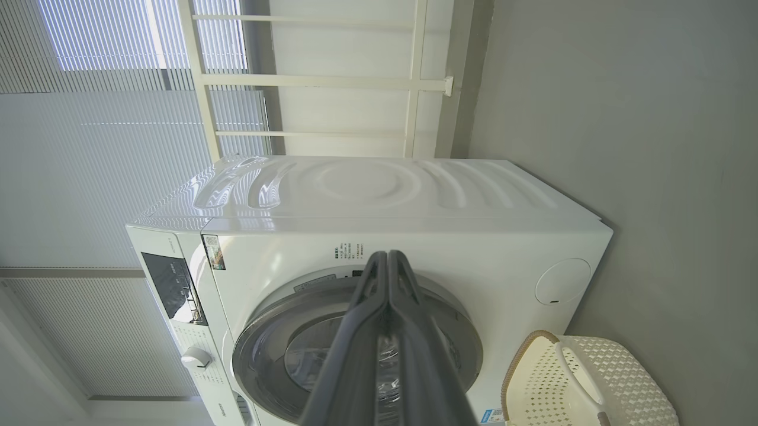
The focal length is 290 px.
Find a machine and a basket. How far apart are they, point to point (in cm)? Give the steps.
Machine: pixel (414, 195), depth ≈ 54.0 cm
Basket: pixel (616, 384), depth ≈ 38.2 cm
Difference across the image ≈ 37.1 cm
Depth difference = 54.0 - 38.2 = 15.8 cm
Straight-line distance = √(difference across the image² + depth difference²) = √(37.1² + 15.8²) = 40.3 cm
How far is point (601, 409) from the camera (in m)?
0.351
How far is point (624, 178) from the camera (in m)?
0.467
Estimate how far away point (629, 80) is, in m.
0.450
